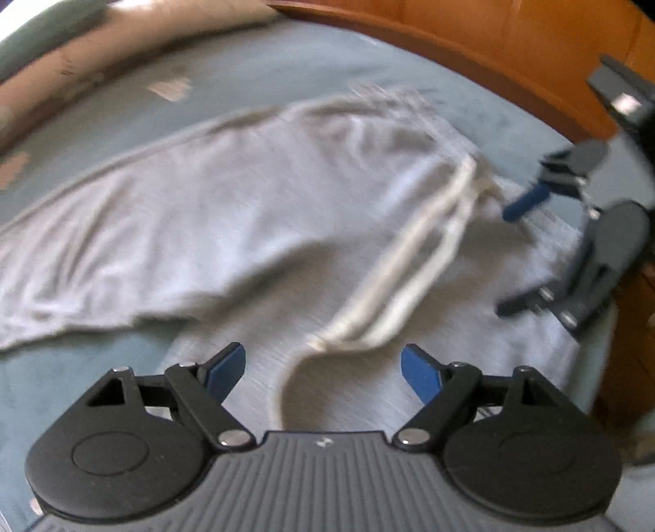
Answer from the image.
Could you estimate how far the long cream drawstring at pixel (x=414, y=254) is from the camera? Answer: 20.8 cm.
Say the depth of the blue-grey bedsheet at pixel (x=286, y=73). Answer: 38.8 cm.
Depth estimate for the spot at pixel (x=377, y=98), please. Answer: 34.7 cm.
Say which is more distant from the camera: the spot at pixel (x=102, y=387) or the spot at pixel (x=433, y=141). Answer: The spot at pixel (x=433, y=141).
How far are the long cream drawstring at pixel (x=414, y=254) and the spot at pixel (x=105, y=318) from each other? Answer: 22.7 cm.
Distance of the spot at pixel (x=499, y=115) from the lens? Answer: 36.6 cm.
When you look at this photo, can you tell me which of the two, the spot at pixel (x=206, y=459) or the spot at pixel (x=180, y=368), is positioned farther away from the camera that took it? Answer: The spot at pixel (x=180, y=368).
From the viewpoint of this shot, is the spot at pixel (x=105, y=318) under 9 cm away? Write 1 for yes and 0 for no. Answer: 0
